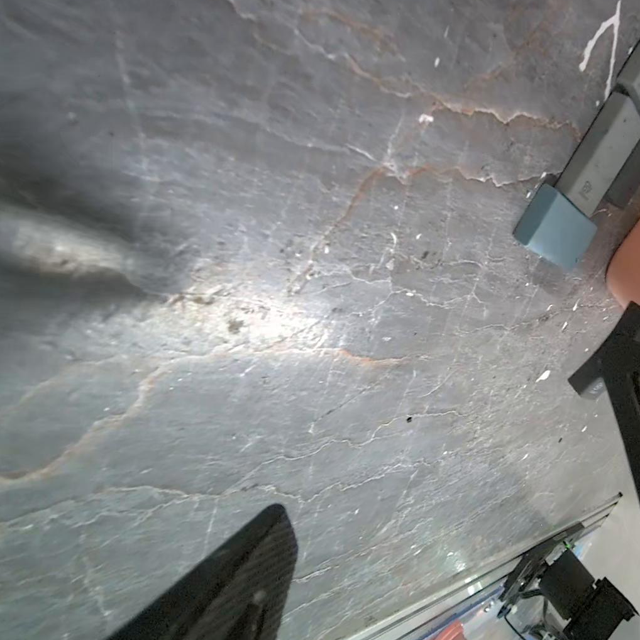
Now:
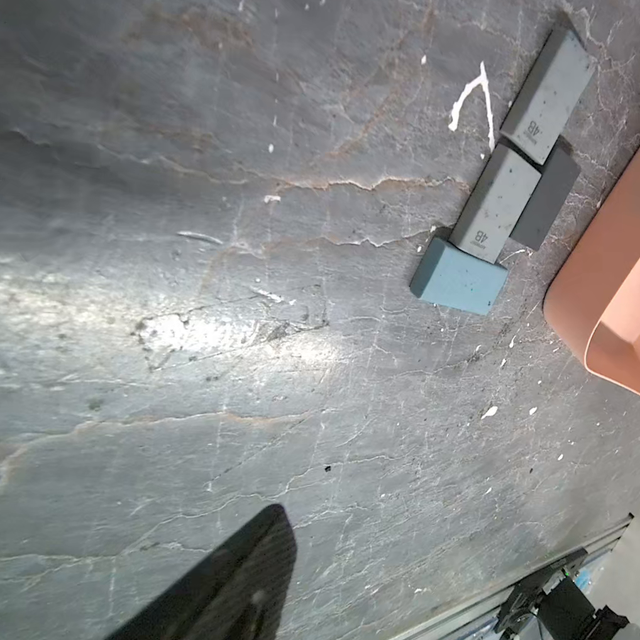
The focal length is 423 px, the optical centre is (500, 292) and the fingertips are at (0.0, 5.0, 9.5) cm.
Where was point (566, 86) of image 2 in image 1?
out of view
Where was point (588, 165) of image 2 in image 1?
out of view
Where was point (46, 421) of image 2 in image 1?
[189, 339]
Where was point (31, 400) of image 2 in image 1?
[181, 313]
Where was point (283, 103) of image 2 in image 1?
[457, 13]
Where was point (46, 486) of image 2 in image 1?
[175, 412]
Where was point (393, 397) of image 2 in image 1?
[475, 350]
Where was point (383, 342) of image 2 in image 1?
[480, 291]
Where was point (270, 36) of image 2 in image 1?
out of view
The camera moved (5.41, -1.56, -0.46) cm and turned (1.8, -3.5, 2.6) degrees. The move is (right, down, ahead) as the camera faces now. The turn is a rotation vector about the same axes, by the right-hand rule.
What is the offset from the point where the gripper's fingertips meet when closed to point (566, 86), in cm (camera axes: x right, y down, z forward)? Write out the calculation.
Same point in image 1: out of view, so can't triangulate
Estimated depth ≈ 17.5 cm
Right of the camera ≈ 2.7 cm
Down from the camera ≈ -8.0 cm
Offset = (right, down, depth) - fingertips = (2.7, -8.0, 17.5) - (0.0, 5.0, 9.5) = (2.7, -13.0, 8.0) cm
Is that point where the fingertips would close? no
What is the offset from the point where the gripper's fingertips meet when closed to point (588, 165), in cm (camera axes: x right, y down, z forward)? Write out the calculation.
Same point in image 1: out of view, so can't triangulate
Estimated depth ≈ 22.5 cm
Right of the camera ≈ 4.7 cm
Down from the camera ≈ -6.3 cm
Offset = (right, down, depth) - fingertips = (4.7, -6.3, 22.5) - (0.0, 5.0, 9.5) = (4.7, -11.3, 13.0) cm
Is that point where the fingertips would close? no
